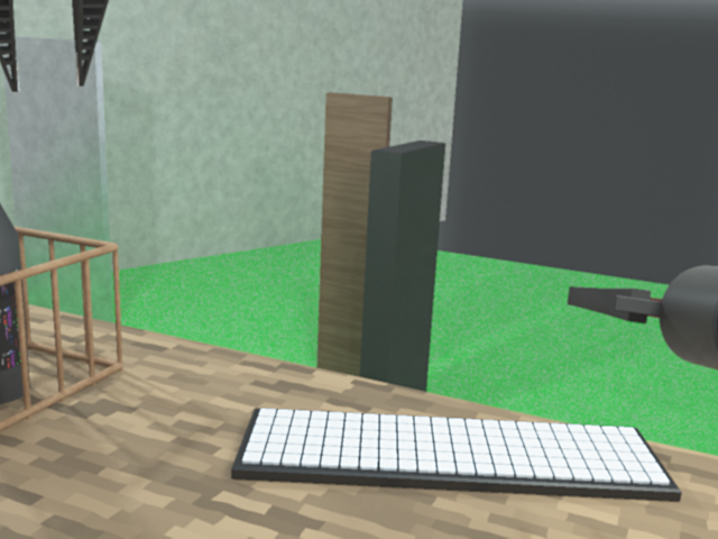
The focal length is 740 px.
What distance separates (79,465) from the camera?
73.2 centimetres

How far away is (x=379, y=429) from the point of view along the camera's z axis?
0.80 metres

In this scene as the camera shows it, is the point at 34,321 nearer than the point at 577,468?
No

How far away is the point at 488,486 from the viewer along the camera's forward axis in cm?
70.8

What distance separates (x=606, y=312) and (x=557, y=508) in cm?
29.3

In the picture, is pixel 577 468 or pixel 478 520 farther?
pixel 577 468

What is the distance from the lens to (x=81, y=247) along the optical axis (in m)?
0.93

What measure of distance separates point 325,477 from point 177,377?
1.001ft

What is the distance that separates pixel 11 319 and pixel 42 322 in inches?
10.92

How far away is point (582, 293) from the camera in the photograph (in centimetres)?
52.7

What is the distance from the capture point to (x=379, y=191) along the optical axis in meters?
2.18

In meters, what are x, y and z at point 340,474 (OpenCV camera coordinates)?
(-0.017, 0.196, 0.710)

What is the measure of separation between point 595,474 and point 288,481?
0.981 ft

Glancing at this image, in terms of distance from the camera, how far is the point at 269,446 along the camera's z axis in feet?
2.45

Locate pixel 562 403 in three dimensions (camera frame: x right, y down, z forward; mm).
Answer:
(752, 495, 2710)

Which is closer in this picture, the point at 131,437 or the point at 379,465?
the point at 379,465

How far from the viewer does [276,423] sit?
794 millimetres
